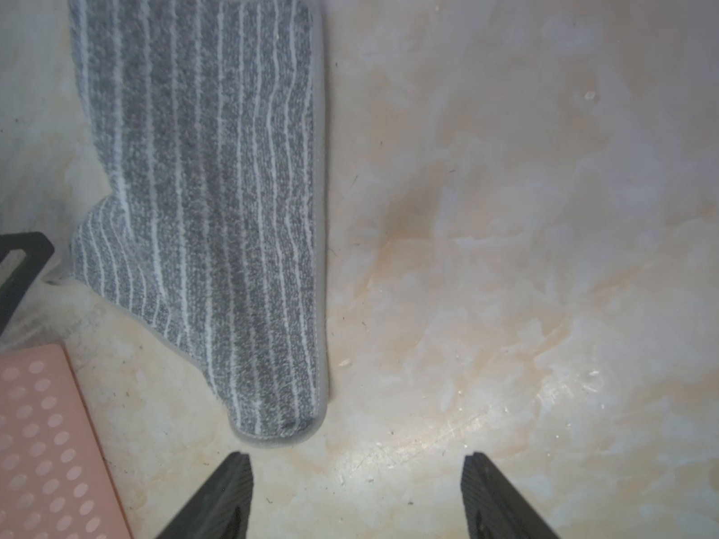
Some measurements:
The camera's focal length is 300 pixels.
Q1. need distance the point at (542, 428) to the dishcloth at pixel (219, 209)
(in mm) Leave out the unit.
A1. 210

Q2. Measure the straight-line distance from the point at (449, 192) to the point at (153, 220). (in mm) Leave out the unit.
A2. 163

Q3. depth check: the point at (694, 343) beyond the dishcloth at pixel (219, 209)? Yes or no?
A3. no

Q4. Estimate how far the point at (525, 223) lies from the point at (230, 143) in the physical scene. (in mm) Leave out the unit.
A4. 165

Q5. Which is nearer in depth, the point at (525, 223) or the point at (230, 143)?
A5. point at (525, 223)

